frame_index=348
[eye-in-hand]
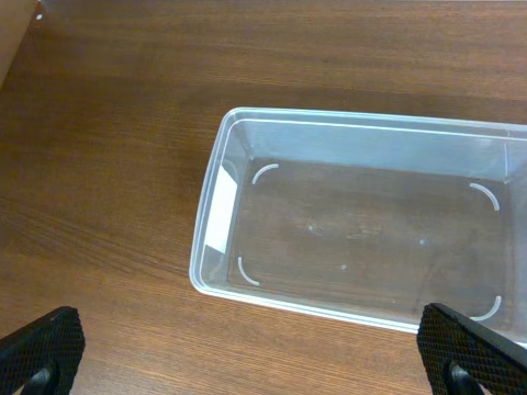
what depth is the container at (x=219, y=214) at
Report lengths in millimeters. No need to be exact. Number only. 371
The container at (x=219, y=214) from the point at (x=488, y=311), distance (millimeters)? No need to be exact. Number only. 289
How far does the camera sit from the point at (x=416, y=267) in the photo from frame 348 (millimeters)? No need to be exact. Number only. 386
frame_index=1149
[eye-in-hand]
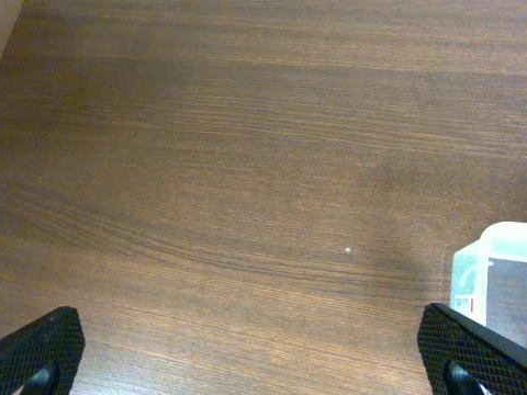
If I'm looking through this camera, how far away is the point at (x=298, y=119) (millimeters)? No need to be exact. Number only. 446
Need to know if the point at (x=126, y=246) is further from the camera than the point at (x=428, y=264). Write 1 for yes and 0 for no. 1
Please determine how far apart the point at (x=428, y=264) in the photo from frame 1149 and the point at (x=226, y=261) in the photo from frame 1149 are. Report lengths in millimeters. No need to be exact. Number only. 218
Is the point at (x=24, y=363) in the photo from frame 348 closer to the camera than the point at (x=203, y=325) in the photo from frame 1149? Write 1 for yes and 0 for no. 1
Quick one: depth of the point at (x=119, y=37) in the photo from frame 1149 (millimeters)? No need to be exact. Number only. 532
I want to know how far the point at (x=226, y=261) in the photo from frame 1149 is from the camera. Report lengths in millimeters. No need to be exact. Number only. 412
